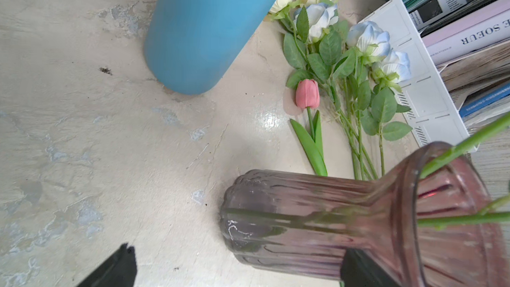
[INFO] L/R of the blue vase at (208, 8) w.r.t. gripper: Left.
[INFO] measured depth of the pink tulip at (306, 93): 35 cm.
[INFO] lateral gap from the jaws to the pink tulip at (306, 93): 10 cm right.
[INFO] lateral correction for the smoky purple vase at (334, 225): Right.
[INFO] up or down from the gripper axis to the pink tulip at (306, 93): Down.
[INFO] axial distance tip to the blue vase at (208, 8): 12 cm.
